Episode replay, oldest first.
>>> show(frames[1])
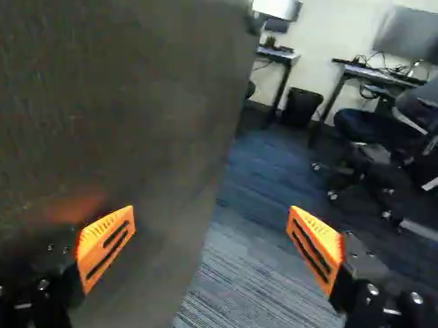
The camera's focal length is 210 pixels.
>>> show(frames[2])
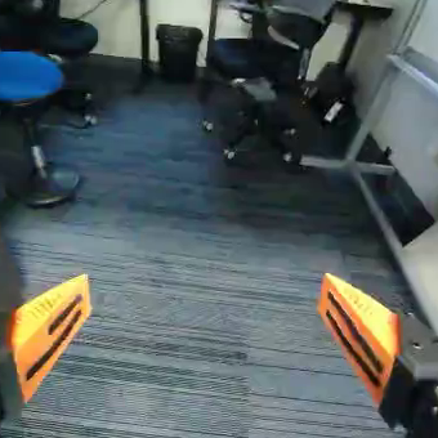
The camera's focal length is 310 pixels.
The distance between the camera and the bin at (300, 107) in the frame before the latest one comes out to 2.41 m.
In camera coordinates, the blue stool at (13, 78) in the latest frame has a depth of 1.07 m.
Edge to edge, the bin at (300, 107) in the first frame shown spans 0.33 m.
